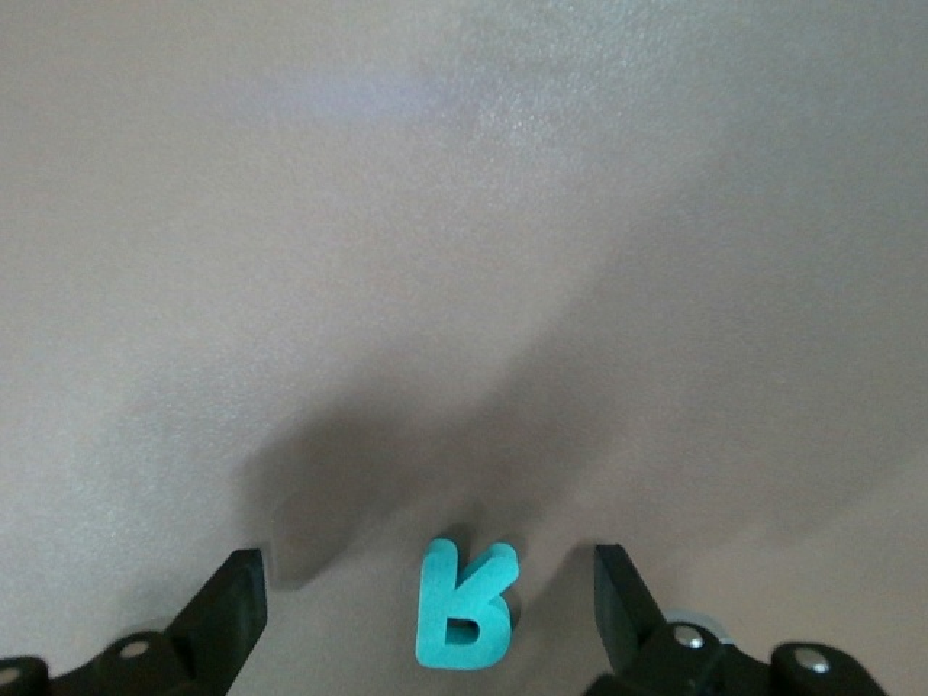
* **sideways and up-down TCP shift to the teal R-like letter:** Right: 10 millimeters, down: 16 millimeters
